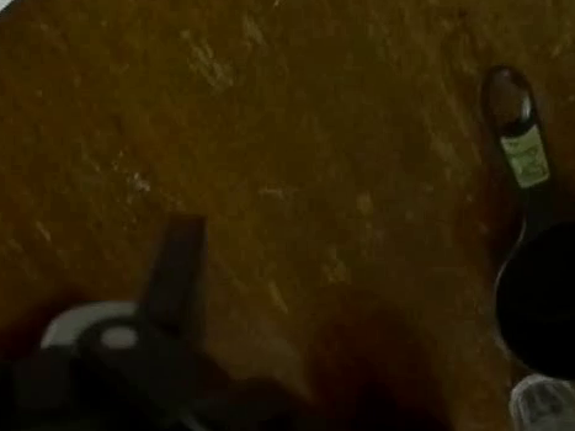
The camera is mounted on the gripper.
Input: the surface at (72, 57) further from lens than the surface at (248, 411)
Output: yep
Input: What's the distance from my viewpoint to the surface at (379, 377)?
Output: 50.1 cm
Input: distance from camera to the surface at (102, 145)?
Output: 42.7 cm
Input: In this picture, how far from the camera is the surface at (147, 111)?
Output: 42.0 cm
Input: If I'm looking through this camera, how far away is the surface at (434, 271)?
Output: 47.2 cm
